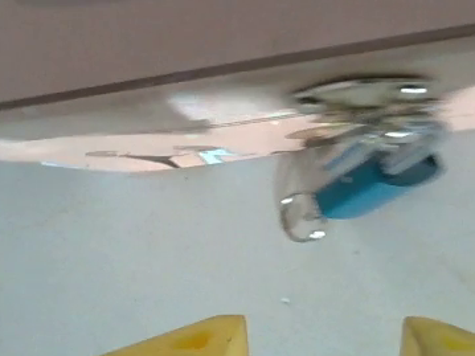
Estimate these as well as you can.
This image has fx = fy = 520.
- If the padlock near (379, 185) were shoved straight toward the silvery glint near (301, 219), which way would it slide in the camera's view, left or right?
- Left
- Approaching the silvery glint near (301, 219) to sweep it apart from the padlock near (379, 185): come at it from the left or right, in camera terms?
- Right
